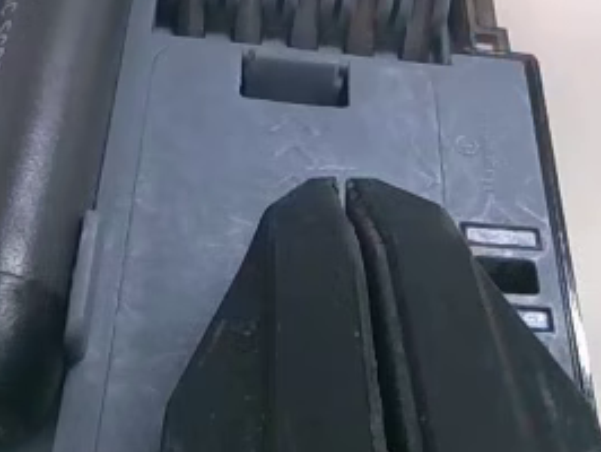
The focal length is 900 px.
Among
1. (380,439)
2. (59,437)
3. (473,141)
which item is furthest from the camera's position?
(473,141)

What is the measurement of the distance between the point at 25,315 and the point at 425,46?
6.5 centimetres

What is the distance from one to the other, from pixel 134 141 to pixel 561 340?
2.25 inches

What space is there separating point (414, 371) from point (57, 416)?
0.150ft

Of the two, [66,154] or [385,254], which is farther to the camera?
[66,154]

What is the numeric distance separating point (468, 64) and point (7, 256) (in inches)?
2.62

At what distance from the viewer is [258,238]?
8.9 centimetres

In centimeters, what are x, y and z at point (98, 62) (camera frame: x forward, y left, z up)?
(11.3, 2.6, 2.1)

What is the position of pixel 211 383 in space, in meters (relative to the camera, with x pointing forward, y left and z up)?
(0.069, 0.007, -0.012)

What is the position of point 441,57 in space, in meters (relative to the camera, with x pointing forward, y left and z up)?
(0.124, -0.020, 0.023)

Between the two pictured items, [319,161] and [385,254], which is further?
[319,161]

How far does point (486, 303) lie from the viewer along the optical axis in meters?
0.071

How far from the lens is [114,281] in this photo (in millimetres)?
100

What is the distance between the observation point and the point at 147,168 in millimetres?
109

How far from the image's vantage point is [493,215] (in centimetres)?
11.7

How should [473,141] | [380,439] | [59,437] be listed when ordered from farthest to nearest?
[473,141], [59,437], [380,439]

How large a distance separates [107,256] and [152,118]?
2.1 cm

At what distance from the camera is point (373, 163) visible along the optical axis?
0.114 meters

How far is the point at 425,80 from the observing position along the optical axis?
0.121m

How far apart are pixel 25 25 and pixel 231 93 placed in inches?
1.11

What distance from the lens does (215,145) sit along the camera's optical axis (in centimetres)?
11.3

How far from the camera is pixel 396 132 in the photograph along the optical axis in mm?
117

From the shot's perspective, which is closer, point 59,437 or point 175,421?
point 175,421
